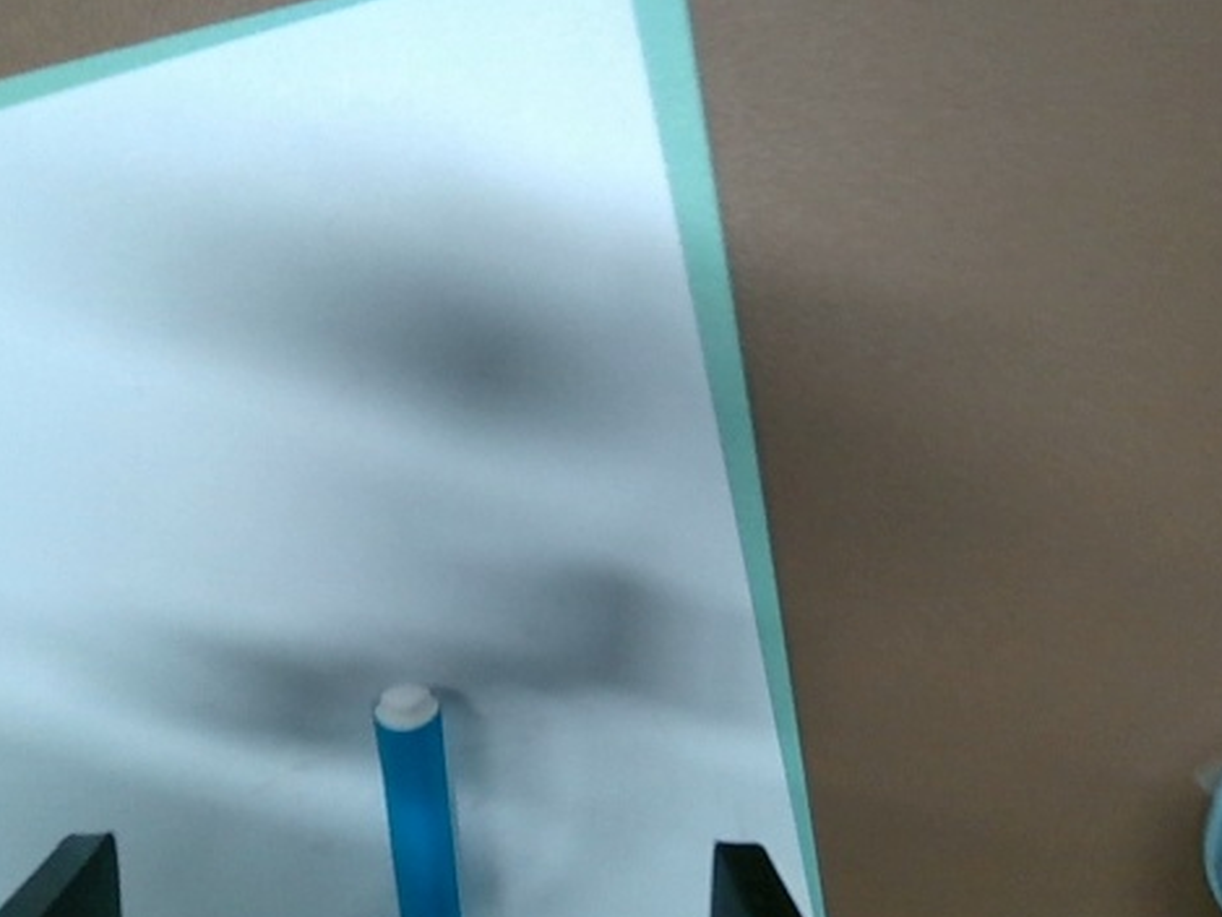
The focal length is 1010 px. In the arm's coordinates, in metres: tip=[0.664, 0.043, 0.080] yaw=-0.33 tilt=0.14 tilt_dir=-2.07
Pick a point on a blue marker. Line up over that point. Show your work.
Blue marker: at (407, 715)
Spot straight below the gripper: (450, 663)
Offset right in the picture ≈ -0.010 m
Offset up in the picture ≈ -0.010 m
Picture right, in the arm's axes = (cos(yaw), sin(yaw)) = (cos(-0.33), sin(-0.33)) = (0.946, -0.324)
Picture up, in the arm's axes = (-sin(yaw), cos(yaw)) = (0.324, 0.946)
Move = offset right * picture right + offset up * picture up = -0.010 * (0.946, -0.324) + (-0.010) * (0.324, 0.946) = (-0.013, -0.006) m
New position = tip + move = (0.664, 0.043) + (-0.013, -0.006) = (0.651, 0.037) m
Length of the move = sqrt((-0.013)^2 + (-0.006)^2) = 0.014 m
Lined up before moving (within 0.02 m)? 0.014 < 0.02, so yes
